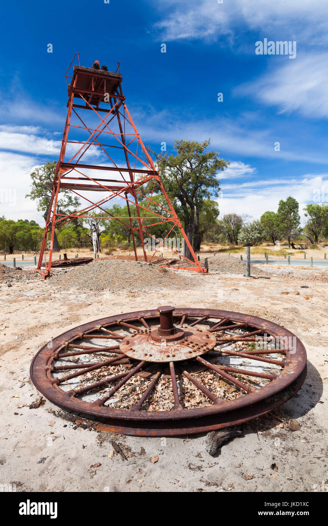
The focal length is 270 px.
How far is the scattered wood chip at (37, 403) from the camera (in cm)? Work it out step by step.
Endpoints: (30, 409), (42, 396)
Real size ≈ 20.7 cm
Size in pixels = √((42 − 30)² + (409 − 396)²) = 18 px
Distance = focal length × real size ÷ size in pixels = 270 × 20.7 ÷ 18 = 310.5 cm
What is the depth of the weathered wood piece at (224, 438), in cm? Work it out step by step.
Endpoints: (207, 452), (240, 426)
Real size ≈ 37.5 cm
Size in pixels = √((240 − 207)² + (452 − 426)²) = 42 px
Distance = focal length × real size ÷ size in pixels = 270 × 37.5 ÷ 42 = 241.1 cm
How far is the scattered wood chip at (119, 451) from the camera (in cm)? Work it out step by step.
Endpoints: (112, 440), (126, 460)
Real size ≈ 21.4 cm
Size in pixels = √((126 − 112)² + (460 − 440)²) = 24 px
Distance = focal length × real size ÷ size in pixels = 270 × 21.4 ÷ 24 = 240.8 cm
